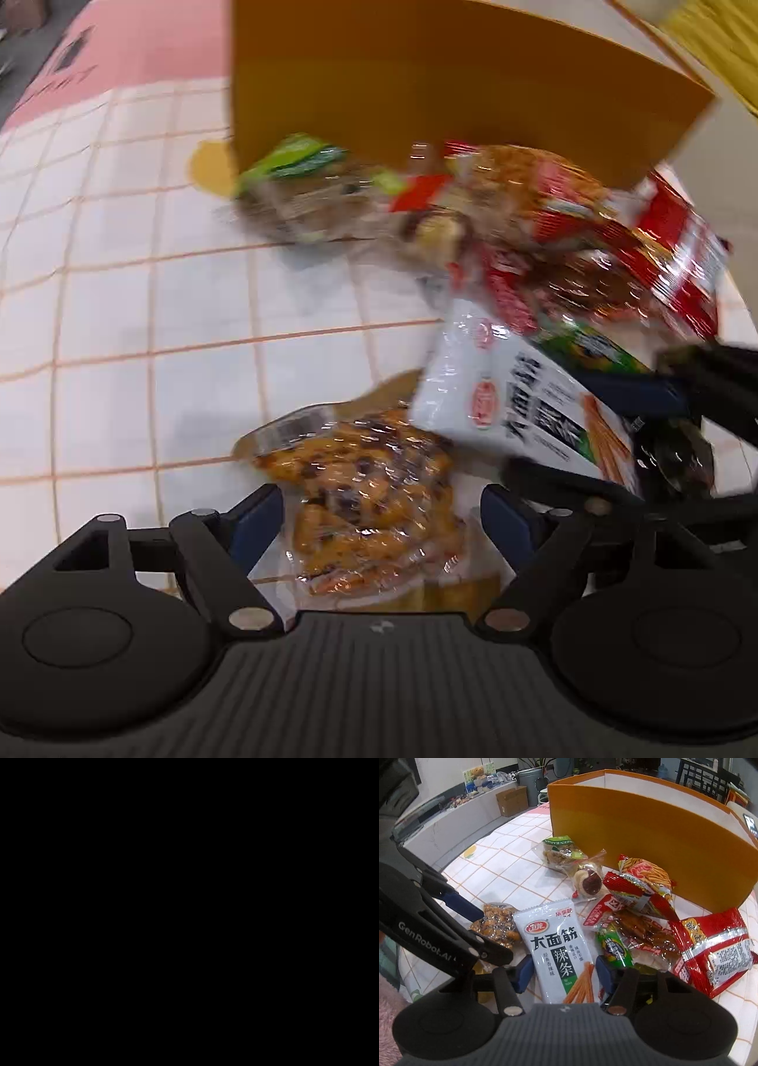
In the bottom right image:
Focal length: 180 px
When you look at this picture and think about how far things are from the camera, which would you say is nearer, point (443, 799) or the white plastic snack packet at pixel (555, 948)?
Should be the white plastic snack packet at pixel (555, 948).
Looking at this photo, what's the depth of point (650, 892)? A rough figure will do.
Roughly 6 inches.
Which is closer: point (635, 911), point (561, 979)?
Going with point (561, 979).
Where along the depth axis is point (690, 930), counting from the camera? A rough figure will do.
I'd estimate 6 inches.
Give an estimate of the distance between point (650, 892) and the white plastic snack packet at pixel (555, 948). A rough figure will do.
Best guess: 4 inches.
